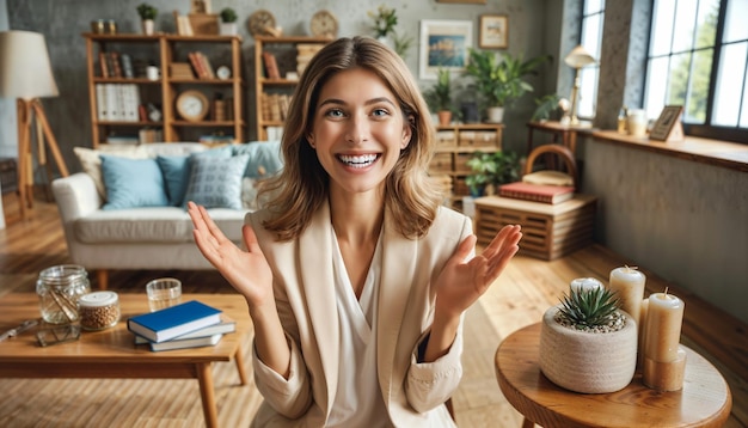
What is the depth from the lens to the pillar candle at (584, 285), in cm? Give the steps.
Edges: (569, 287), (602, 283)
Physical size across the view ≈ 6.9 cm
Size in pixels = √((602 - 569)² + (287 - 283)²) = 33 px
Focal length ≈ 560 px
Depth = focal length · physical size / size in pixels = 560 · 6.9 / 33 = 117.1 cm
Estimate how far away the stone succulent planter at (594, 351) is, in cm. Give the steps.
Edges: (538, 349), (637, 349)
Physical size across the view ≈ 19.0 cm
Size in pixels = 637 - 538 = 99 px
Depth = focal length · physical size / size in pixels = 560 · 19.0 / 99 = 107.5 cm
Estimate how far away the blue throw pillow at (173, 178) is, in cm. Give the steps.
Edges: (172, 156), (173, 206)
Physical size across the view ≈ 30.4 cm
Size in pixels = √((173 - 172)² + (206 - 156)²) = 50 px
Depth = focal length · physical size / size in pixels = 560 · 30.4 / 50 = 340.5 cm
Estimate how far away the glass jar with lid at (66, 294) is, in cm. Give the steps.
Edges: (62, 264), (62, 323)
Physical size across the view ≈ 19.1 cm
Size in pixels = 323 - 264 = 59 px
Depth = focal length · physical size / size in pixels = 560 · 19.1 / 59 = 181.3 cm
